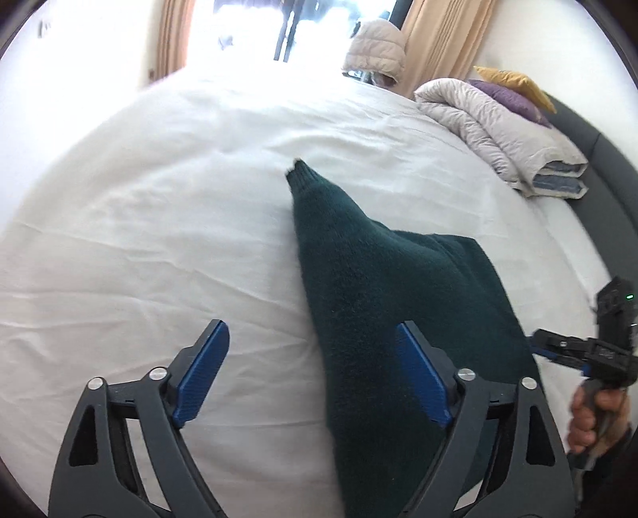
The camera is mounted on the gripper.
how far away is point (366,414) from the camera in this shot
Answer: It's roughly 13.4 cm from the lens.
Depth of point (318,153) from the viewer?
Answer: That's 35.5 cm.
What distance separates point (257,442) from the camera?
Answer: Estimated at 12.0 cm.
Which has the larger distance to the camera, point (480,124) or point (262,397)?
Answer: Probably point (480,124).
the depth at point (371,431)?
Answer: Approximately 12.9 cm.
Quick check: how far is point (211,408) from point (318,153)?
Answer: That's roughly 35.0 cm.
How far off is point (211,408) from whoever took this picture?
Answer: About 12.5 cm.
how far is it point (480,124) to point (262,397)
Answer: Estimated: 133.2 cm.
